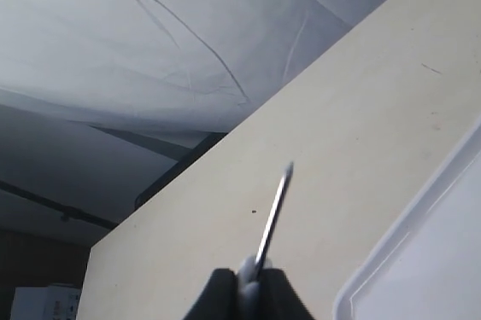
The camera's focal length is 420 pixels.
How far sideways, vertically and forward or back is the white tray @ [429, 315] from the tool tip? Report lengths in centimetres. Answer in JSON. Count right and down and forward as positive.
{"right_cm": 14.4, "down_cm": 14.0, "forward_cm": 17.6}
